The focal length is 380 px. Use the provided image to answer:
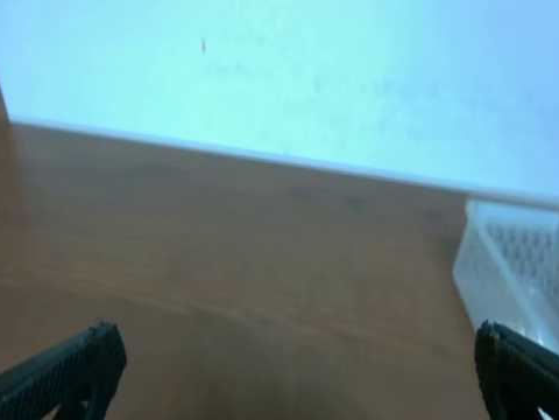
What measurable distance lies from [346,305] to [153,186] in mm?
322

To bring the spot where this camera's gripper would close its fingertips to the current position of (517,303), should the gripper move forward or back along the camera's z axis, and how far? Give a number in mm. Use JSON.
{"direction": "forward", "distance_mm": 182}

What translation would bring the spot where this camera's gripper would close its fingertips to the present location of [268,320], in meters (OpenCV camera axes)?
(-0.013, 0.068, 0.256)

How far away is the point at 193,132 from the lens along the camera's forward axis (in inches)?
25.14

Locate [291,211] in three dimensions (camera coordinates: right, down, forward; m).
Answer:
(0.017, 0.002, 0.516)

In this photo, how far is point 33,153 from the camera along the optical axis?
1.937 feet

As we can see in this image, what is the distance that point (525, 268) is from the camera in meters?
0.417

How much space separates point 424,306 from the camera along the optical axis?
383mm

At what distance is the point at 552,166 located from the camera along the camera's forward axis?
0.570 m

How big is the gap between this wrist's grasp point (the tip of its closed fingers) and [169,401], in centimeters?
22.6

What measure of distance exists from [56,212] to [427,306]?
17.33 inches

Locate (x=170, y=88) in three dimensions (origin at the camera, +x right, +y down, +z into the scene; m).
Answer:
(-0.171, -0.192, 0.603)

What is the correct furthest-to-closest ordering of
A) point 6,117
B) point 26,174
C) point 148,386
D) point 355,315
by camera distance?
point 6,117 → point 26,174 → point 355,315 → point 148,386

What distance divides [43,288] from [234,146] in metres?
0.363

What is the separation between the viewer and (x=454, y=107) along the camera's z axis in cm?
54.7

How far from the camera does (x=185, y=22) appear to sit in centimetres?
55.0

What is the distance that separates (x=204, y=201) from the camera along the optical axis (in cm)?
52.0

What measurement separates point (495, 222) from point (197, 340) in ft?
1.049

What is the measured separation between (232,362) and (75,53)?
547mm

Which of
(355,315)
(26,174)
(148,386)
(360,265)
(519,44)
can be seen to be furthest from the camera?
(26,174)

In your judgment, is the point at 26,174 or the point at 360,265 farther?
the point at 26,174

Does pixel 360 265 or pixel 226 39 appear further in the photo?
pixel 226 39

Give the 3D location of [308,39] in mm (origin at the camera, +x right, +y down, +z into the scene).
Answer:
(41, -240, 530)

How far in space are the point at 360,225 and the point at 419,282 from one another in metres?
0.116

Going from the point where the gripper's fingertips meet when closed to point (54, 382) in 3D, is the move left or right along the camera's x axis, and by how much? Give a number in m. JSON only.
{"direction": "left", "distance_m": 0.046}

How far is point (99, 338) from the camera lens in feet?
0.288

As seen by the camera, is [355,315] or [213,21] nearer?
[355,315]
